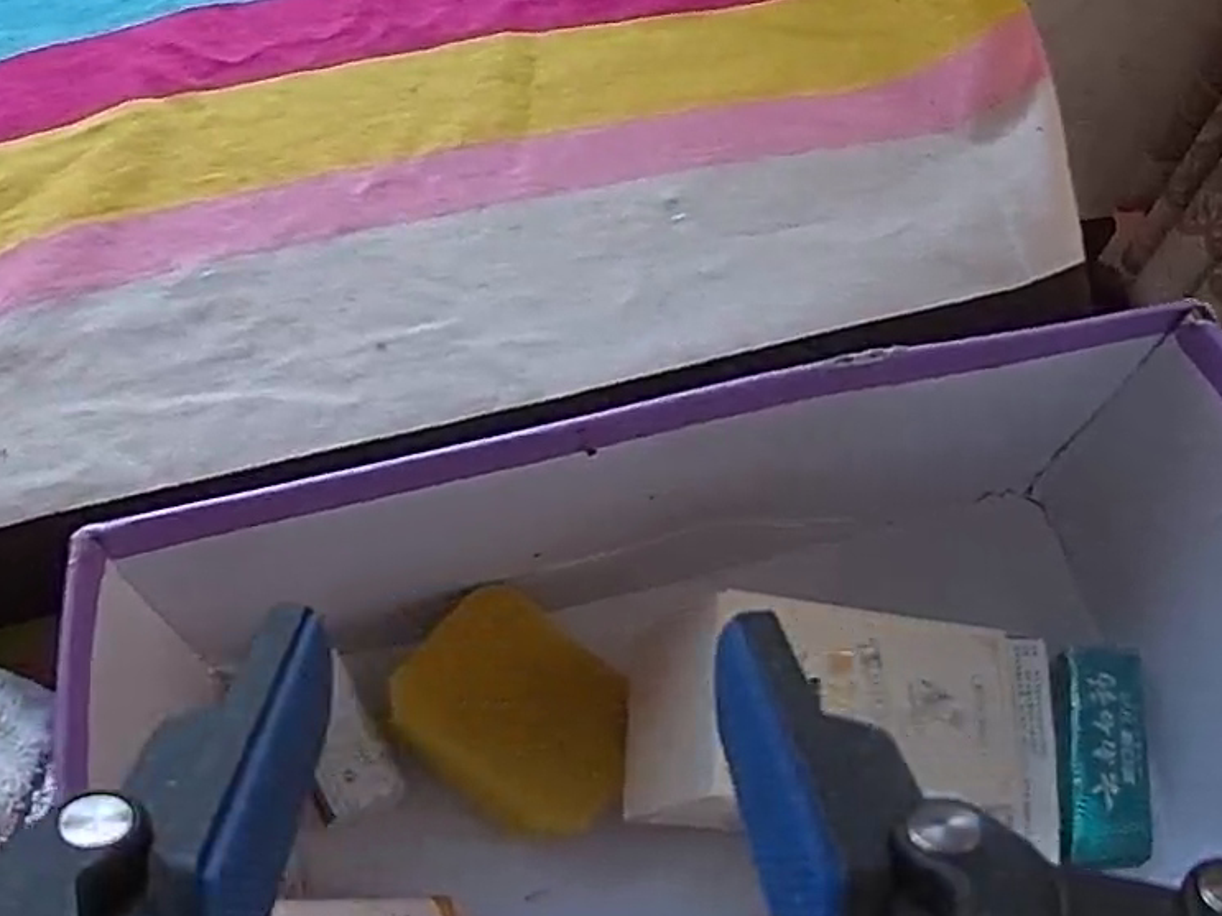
**Question:** Gust hitting the teal box seen at <1101, 681> on its outward-facing side: would it move left or right in the photo?
A: left
B: right
**Answer:** A

**Question:** If the robot grabbed at the view's centre and missed the teal box seen at <1101, 681>, which way should the next attempt move, right or left?
A: right
B: left
**Answer:** A

